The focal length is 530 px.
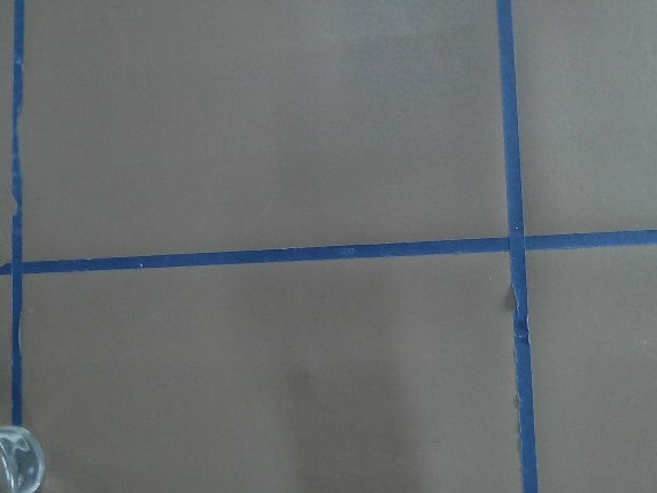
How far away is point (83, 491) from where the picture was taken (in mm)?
423

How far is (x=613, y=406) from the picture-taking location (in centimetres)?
36.1

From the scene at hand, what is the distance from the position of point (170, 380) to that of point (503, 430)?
25.3cm

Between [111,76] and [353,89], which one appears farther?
[111,76]

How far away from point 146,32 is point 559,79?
325 millimetres

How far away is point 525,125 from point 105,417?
1.291ft

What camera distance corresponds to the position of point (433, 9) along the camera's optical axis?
39.9cm

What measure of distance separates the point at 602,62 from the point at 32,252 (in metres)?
0.467

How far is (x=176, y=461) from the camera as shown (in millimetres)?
412

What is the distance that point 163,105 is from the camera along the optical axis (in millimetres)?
432

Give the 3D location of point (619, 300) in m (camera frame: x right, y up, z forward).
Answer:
(0.201, -0.037, 0.365)

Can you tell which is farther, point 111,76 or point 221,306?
point 111,76

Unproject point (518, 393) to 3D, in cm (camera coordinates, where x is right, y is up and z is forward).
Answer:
(13.4, -10.4, 37.2)

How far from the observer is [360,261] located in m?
0.397

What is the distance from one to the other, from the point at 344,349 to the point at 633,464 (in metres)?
0.211

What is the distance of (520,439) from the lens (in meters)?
0.370

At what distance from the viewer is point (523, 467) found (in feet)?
1.208

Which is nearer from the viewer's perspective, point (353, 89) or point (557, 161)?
point (557, 161)

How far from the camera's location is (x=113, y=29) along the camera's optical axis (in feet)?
1.459

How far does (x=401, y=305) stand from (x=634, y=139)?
0.199 meters

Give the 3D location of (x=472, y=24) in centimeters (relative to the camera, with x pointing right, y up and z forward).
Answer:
(10.6, 16.4, 39.4)
